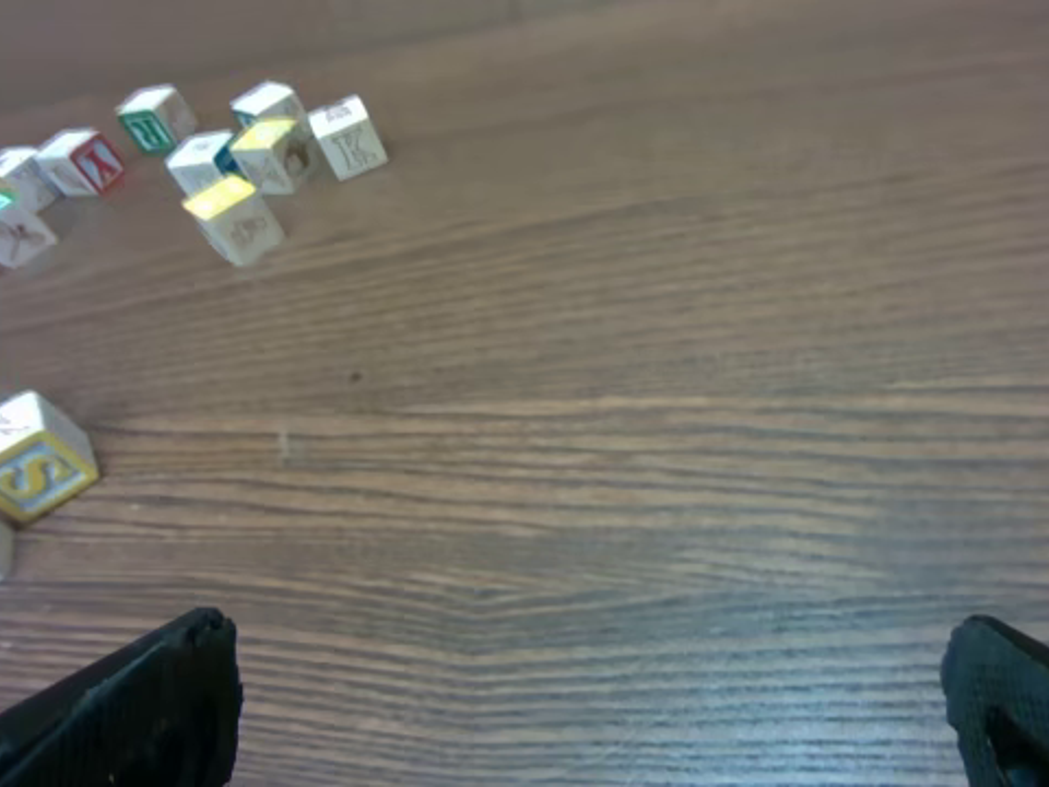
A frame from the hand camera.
Question: Suppose two grippers wait at opposite side edges of the image. Which one, right or left, has the shorter reach to the cream violin cube at x=156, y=112?
Answer: Left

Question: Would taping a card over the left half of the image leave the cream violin cube at x=156, y=112 mostly uncovered?
Answer: No

Question: Which way should the gripper drift, left or right, to bump into the cream-white cube at x=344, y=130?
Answer: Left

